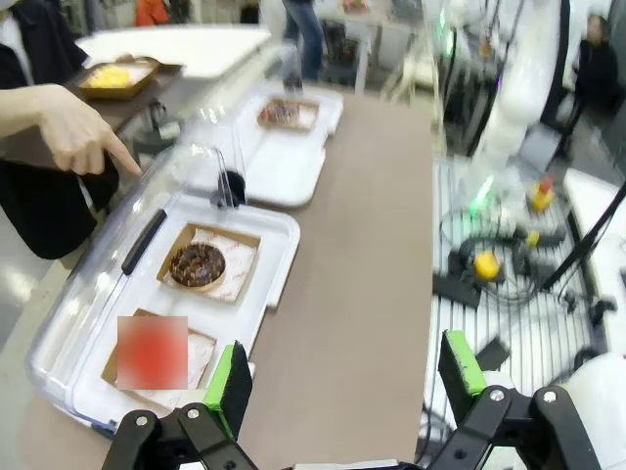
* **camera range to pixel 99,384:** 17 inches.
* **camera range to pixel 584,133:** 111 inches.
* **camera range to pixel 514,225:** 35 inches.
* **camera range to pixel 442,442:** 21 inches.
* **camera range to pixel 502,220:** 35 inches.
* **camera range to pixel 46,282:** 60 inches.
